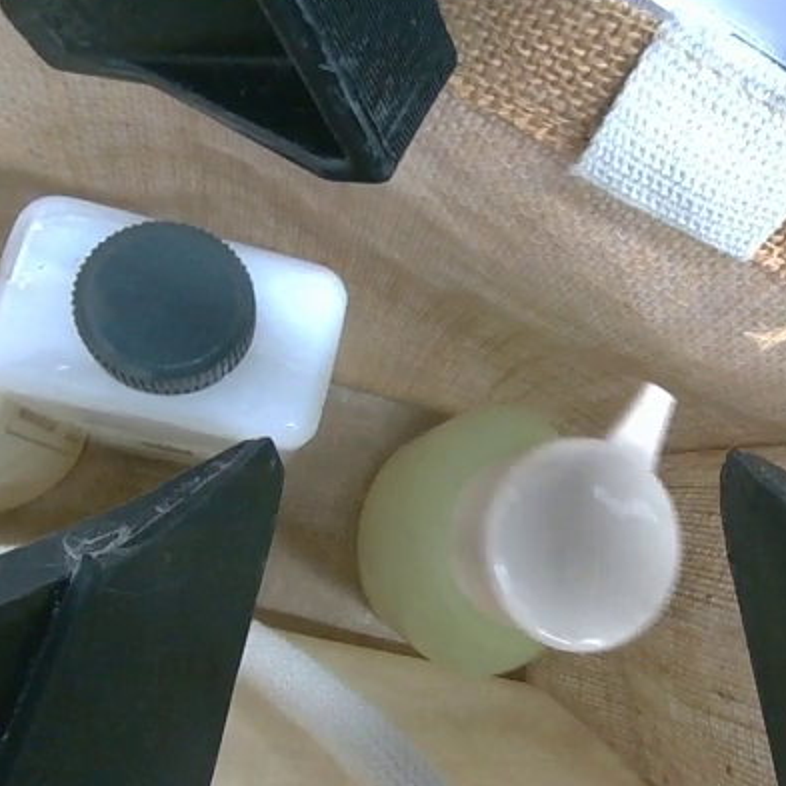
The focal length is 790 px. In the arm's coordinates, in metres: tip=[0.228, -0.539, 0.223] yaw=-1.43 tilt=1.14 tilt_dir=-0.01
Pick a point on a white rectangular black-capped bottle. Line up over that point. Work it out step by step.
White rectangular black-capped bottle: at (163, 319)
Where the gripper would land: (360, 513)
Offset right in the picture ≈ -0.064 m
Offset up in the picture ≈ 0.027 m
Picture right, in the arm's axes = (cos(yaw), sin(yaw)) = (cos(-1.43), sin(-1.43)) = (0.140, -0.990)
Picture up, in the arm's axes = (-sin(yaw), cos(yaw)) = (0.990, 0.140)
Move = offset right × picture right + offset up × picture up = -0.064 × (0.140, -0.990) + 0.027 × (0.990, 0.140) = (0.018, 0.067) m
New position = tip + move = (0.228, -0.539) + (0.018, 0.067) = (0.246, -0.472) m
Distance to move = √(0.018² + 0.067²) = 0.069 m
Already lined up (within 0.02 m)? 0.069 ≥ 0.02, so no
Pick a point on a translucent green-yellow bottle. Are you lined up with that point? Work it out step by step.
Translucent green-yellow bottle: at (421, 561)
Where the gripper would land: (360, 513)
Offset right in the picture ≈ 0.006 m
Offset up in the picture ≈ -0.019 m
Picture right, in the arm's axes = (cos(yaw), sin(yaw)) = (cos(-1.43), sin(-1.43)) = (0.140, -0.990)
Picture up, in the arm's axes = (-sin(yaw), cos(yaw)) = (0.990, 0.140)
Move = offset right × picture right + offset up × picture up = 0.006 × (0.140, -0.990) + (-0.019) × (0.990, 0.140) = (-0.018, -0.009) m
New position = tip + move = (0.228, -0.539) + (-0.018, -0.009) = (0.210, -0.548) m
Distance to move = √((-0.018)² + (-0.009)²) = 0.02012 m
Lined up (within 0.02 m)? 0.02012 ≥ 0.02, so no
